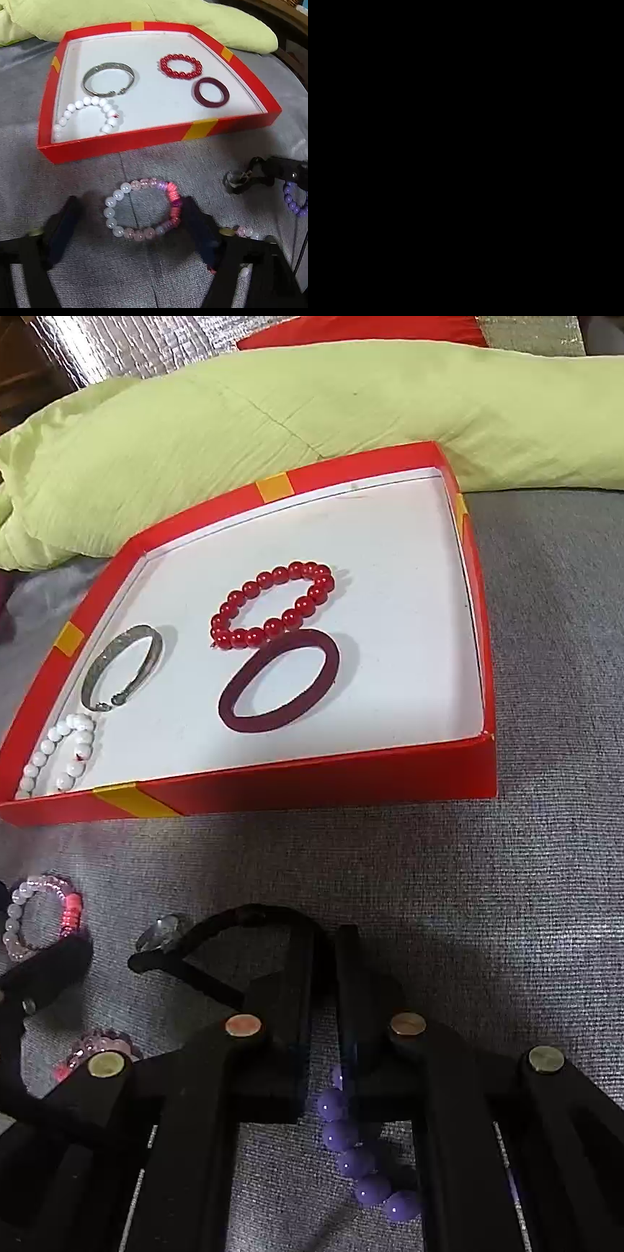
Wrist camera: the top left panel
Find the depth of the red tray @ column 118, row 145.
0.131m
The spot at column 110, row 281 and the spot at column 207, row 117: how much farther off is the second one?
0.082m
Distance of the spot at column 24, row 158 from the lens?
0.124m
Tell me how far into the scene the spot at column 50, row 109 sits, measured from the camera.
0.142m
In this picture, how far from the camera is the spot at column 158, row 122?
0.158m
